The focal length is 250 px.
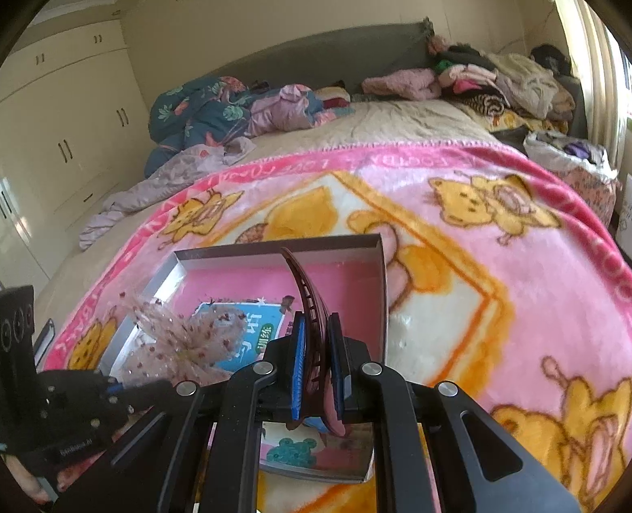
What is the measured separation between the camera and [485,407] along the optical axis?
4.94 inches

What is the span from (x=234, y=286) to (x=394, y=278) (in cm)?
18.9

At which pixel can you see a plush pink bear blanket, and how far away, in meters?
(501, 244), 0.242 meters

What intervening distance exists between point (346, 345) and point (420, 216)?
0.276 metres

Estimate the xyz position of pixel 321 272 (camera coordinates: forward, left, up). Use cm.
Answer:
(28.0, -0.6, -1.8)

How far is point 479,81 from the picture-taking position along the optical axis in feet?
2.848

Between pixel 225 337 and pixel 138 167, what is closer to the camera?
pixel 225 337

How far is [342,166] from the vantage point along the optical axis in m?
0.519

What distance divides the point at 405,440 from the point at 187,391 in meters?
0.066

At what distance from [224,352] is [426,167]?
18.65 inches

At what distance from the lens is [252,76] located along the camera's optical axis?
61.93 inches

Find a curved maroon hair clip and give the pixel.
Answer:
[306, 300]

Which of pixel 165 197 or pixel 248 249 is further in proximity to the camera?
pixel 165 197

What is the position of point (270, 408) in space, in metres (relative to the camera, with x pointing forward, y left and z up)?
(0.065, 0.014, -0.046)

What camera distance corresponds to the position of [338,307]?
9.37 inches

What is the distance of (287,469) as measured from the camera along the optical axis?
12.6cm

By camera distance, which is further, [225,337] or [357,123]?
[357,123]

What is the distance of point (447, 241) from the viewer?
0.885 feet

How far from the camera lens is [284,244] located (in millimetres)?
289
